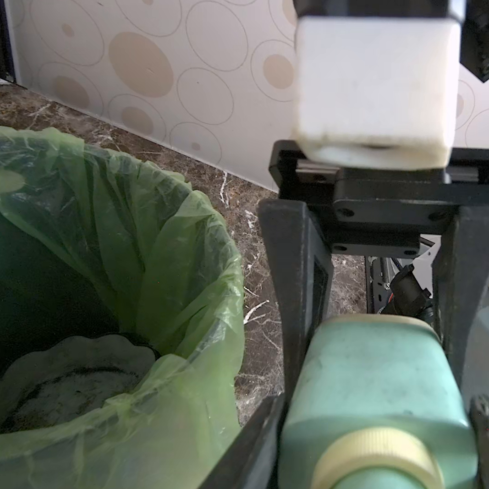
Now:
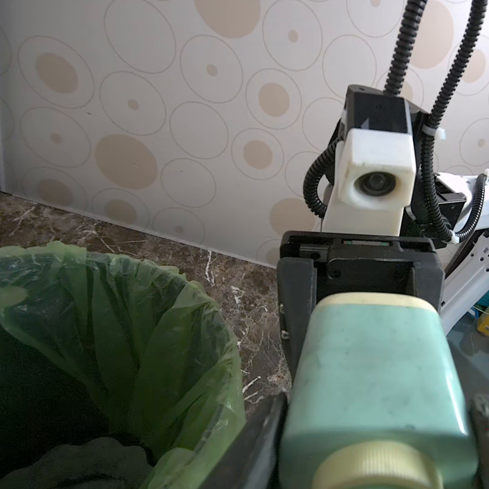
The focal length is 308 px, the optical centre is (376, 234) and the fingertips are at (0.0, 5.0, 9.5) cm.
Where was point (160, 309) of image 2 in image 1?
[164, 216]
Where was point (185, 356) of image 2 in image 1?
[189, 268]
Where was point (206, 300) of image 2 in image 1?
[210, 212]
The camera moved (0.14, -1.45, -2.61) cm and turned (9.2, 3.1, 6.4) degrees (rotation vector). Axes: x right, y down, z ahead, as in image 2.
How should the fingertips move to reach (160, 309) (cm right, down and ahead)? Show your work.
Same point in image 1: (164, 216)
Lens distortion: small
Without the rotation = (164, 216) rotated by (-9.2, -3.1, -6.4) degrees = (138, 292)
Parallax in x = 138 − 160 = -22 px
Pixels from centre = 138 − 376 = -238 px
Depth = (focal length × move right − pixels from centre × move ahead) / parallax = (308 × 0.14 − (-238) × (-2.61)) / (-22) = (43.12 − 621.18) / (-22) = -578.06 / (-22) = 26.3 cm
Right of the camera ≈ -18.5 cm
Down from the camera ≈ 5.9 cm
From the fingertips = (right, down, depth) − fingertips = (-18.5, 5.9, 26.3) − (0.0, 5.0, 9.5) = (-18.5, 0.9, 16.8) cm
Would the fingertips close on that exact spot? no
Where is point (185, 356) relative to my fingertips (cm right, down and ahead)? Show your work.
Same point in image 1: (189, 268)
Lens distortion: small
Without the rotation = (189, 268) rotated by (-9.2, -3.1, -6.4) degrees = (166, 345)
Parallax in x = 166 − 185 = -19 px
Pixels from centre = 166 − 376 = -210 px
Depth = (focal length × move right − pixels from centre × move ahead) / parallax = (308 × 0.14 − (-210) × (-2.61)) / (-19) = (43.12 − 548.1) / (-19) = -504.98 / (-19) = 26.6 cm
Right of the camera ≈ -16.5 cm
Down from the camera ≈ 9.9 cm
From the fingertips = (right, down, depth) − fingertips = (-16.5, 9.9, 26.6) − (0.0, 5.0, 9.5) = (-16.5, 4.9, 17.1) cm
Would the fingertips close on that exact spot? no
